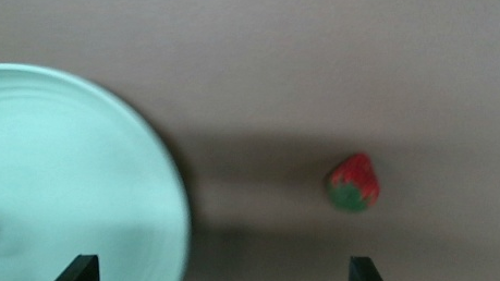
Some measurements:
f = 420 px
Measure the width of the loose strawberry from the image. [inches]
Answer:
1.2
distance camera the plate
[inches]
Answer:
10.2
